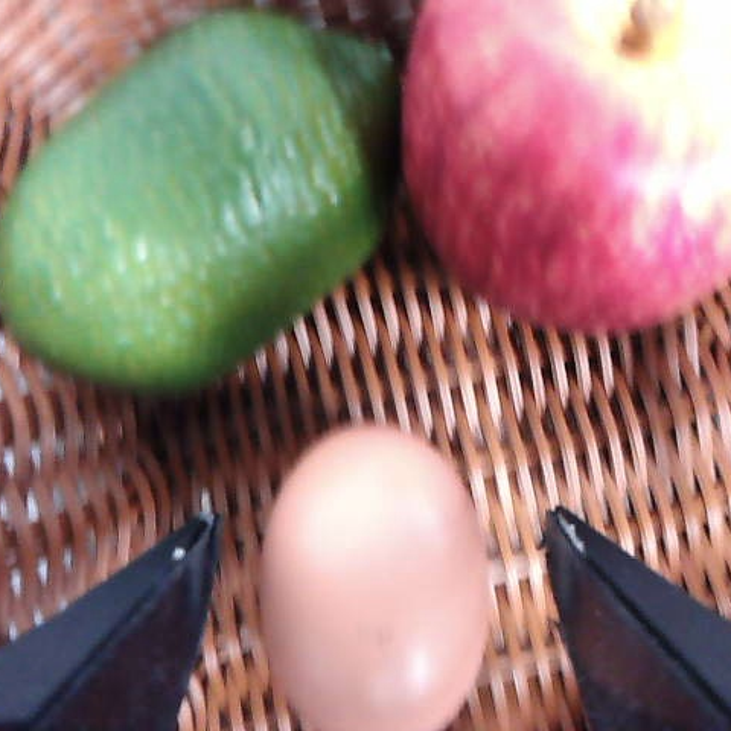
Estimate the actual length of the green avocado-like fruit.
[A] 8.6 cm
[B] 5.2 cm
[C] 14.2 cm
A
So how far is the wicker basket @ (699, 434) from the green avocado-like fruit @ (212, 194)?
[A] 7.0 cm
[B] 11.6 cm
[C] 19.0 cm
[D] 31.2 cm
B
